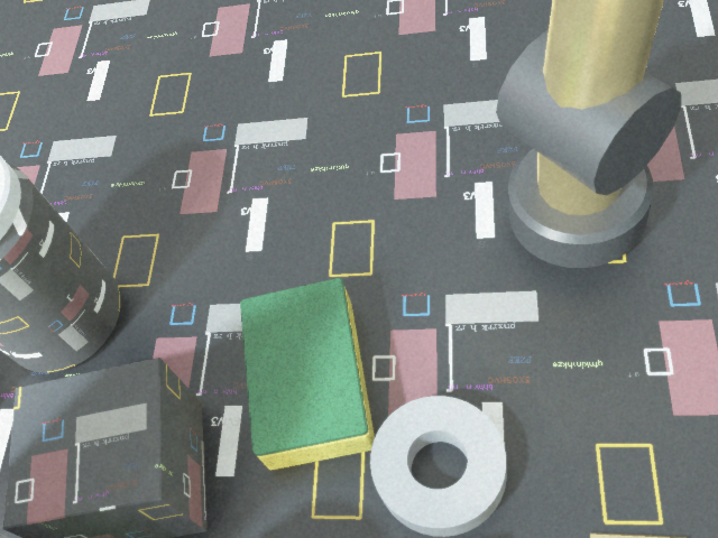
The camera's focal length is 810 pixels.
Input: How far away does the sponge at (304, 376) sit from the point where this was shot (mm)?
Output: 457
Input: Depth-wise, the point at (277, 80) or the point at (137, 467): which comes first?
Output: point at (137, 467)
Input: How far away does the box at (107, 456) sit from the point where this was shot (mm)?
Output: 412
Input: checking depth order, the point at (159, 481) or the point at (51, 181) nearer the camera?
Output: point at (159, 481)
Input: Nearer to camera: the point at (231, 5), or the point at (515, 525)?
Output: point at (515, 525)
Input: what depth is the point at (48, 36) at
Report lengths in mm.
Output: 702
